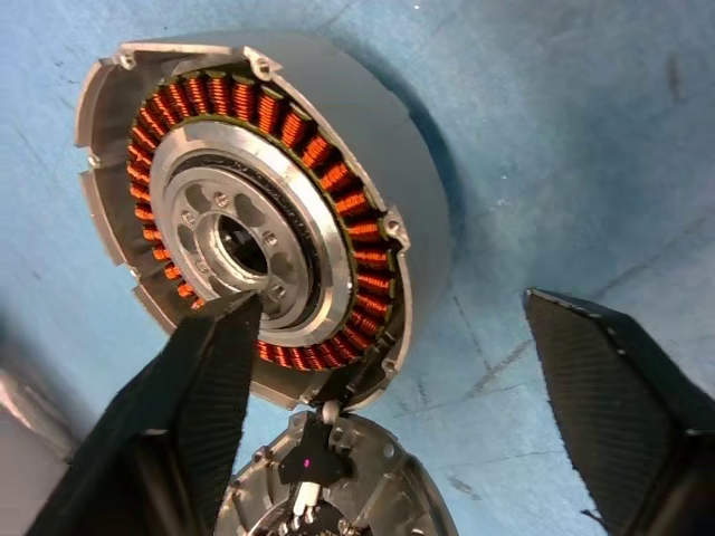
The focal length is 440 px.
Q: Determine whether the point at <579, 342> is positioned farther from the camera than the point at <413, 415>. True or false?
A: False
Q: Which lies at a shorter distance from the camera: the point at <697, 45> or the point at <129, 190>?
A: The point at <697, 45>
Q: Let me know the depth of the point at <580, 64>. [cm]
A: 8.3 cm
Q: I want to know how far the point at <406, 225> is from the camera. [cm]
A: 8.9 cm
Q: 20 cm: is the point at <639, 238> farther than that from the camera? True or false?
A: False
